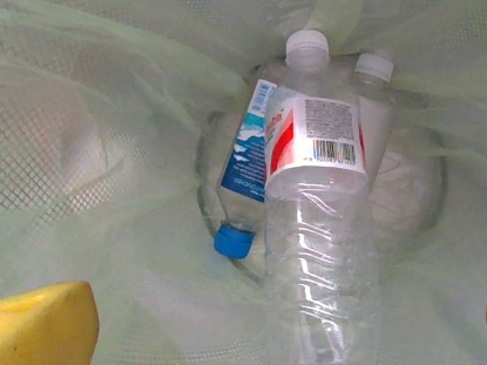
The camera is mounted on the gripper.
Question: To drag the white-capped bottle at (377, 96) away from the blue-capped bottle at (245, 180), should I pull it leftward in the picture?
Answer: no

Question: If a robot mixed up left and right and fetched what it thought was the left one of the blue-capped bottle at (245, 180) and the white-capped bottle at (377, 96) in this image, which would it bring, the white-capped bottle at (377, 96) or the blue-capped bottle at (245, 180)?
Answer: the white-capped bottle

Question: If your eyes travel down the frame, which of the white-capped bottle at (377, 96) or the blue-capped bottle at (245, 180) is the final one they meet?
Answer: the blue-capped bottle

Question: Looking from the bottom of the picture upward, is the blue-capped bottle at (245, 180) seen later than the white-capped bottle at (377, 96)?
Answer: no

